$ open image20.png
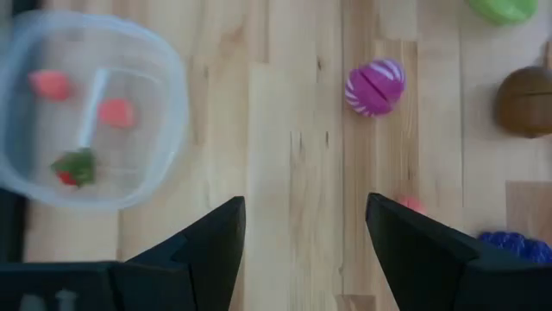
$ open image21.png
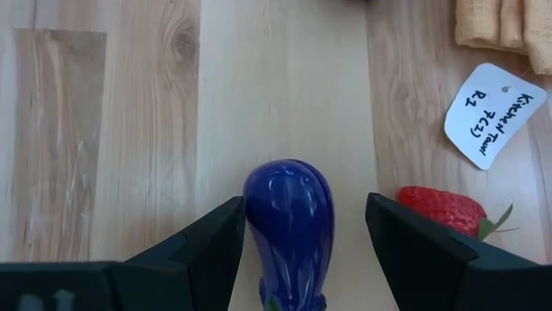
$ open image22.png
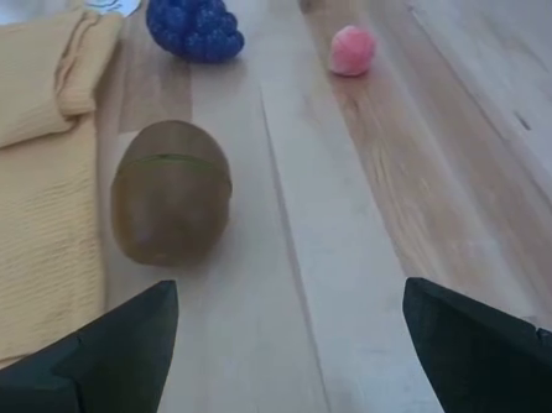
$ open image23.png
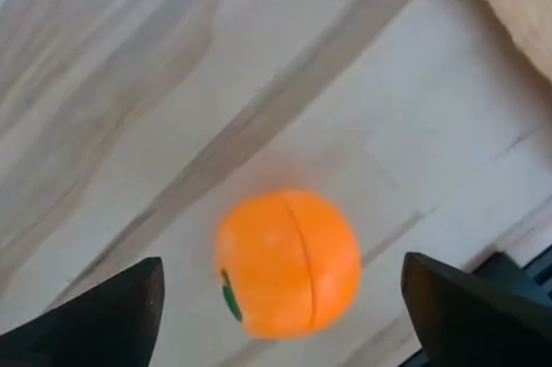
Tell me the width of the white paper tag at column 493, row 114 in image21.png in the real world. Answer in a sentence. For the white paper tag at column 493, row 114 in image21.png, the width is 46mm.
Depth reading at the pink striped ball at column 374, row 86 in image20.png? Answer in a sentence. The z-distance from the camera to the pink striped ball at column 374, row 86 in image20.png is 247mm.
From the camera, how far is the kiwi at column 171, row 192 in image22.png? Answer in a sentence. The distance between the lens and the kiwi at column 171, row 192 in image22.png is 155mm.
